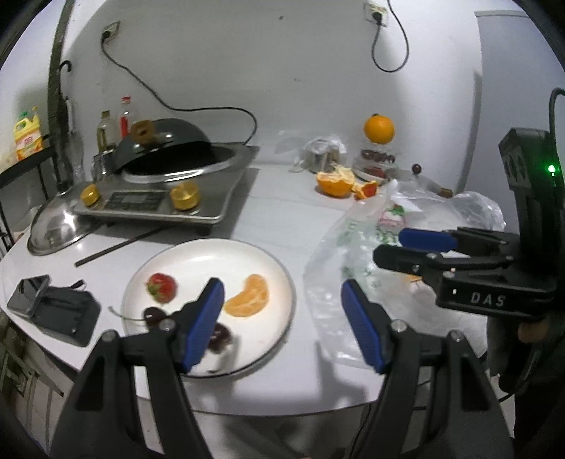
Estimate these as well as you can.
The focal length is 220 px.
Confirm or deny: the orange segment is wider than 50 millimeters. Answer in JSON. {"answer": false}
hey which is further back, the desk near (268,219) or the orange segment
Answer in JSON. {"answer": "desk"}
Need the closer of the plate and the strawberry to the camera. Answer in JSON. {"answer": "strawberry"}
